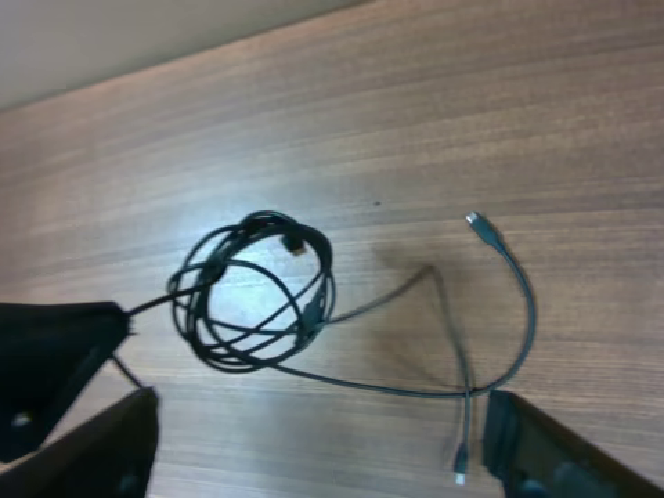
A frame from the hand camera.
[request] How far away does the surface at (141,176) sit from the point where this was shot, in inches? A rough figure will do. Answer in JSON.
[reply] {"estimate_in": 21}
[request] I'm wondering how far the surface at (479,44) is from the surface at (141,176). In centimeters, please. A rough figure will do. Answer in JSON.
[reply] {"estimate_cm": 40}
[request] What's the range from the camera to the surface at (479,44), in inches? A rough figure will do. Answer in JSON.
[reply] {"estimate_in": 16}
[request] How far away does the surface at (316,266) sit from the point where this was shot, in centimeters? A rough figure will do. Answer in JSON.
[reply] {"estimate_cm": 43}
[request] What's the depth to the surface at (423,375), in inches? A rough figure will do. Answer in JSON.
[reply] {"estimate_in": 15}
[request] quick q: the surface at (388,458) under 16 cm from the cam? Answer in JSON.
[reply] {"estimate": false}
